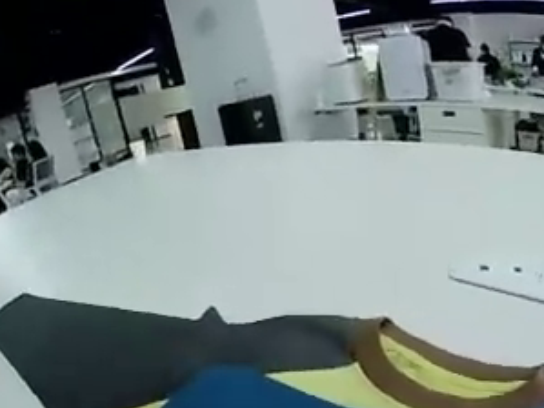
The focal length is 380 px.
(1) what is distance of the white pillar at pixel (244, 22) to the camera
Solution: Roughly 2.5 meters from the viewpoint.
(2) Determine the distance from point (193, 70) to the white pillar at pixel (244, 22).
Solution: 0.6 meters
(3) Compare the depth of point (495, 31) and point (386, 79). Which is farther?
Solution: I'd go with point (495, 31).
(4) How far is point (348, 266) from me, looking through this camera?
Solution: The camera is 0.4 meters from point (348, 266).
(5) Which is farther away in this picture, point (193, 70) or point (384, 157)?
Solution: That would be point (193, 70).
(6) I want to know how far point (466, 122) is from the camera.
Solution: I'd say 1.9 meters.
